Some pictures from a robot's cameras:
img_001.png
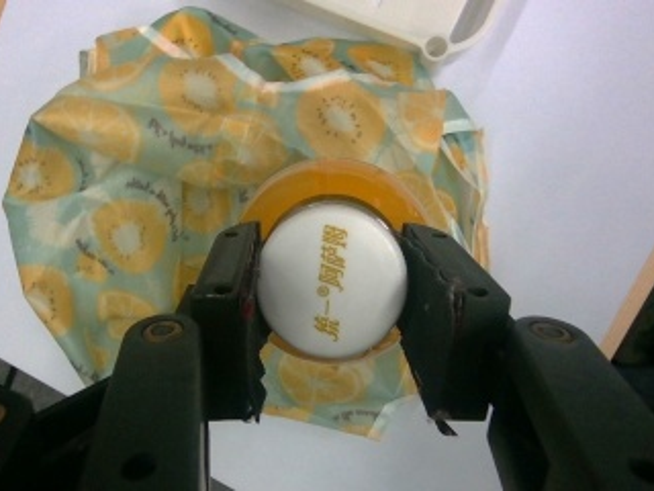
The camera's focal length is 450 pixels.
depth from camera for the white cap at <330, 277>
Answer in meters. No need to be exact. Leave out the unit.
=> 0.09
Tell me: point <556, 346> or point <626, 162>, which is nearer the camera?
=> point <556, 346>
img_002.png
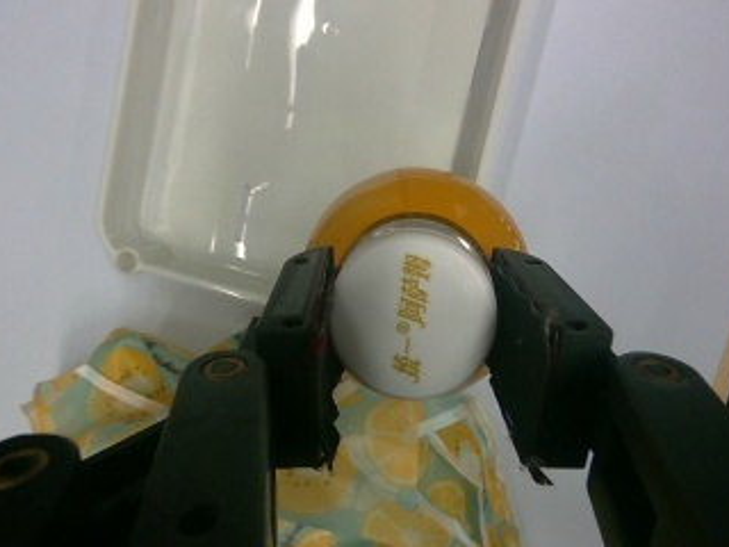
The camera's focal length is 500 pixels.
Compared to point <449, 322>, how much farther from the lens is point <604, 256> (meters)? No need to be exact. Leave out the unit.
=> 0.19
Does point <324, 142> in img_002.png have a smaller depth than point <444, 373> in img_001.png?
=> No.
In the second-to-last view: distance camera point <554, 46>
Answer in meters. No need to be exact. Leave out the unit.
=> 0.30
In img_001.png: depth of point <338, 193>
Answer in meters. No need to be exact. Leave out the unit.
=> 0.11
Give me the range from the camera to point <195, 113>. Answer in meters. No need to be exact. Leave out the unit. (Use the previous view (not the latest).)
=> 0.24
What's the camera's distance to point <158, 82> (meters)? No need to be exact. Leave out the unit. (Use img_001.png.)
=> 0.23
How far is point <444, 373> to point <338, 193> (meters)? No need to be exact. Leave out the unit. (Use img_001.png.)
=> 0.05
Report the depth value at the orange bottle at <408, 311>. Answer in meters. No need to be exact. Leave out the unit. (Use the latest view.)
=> 0.09
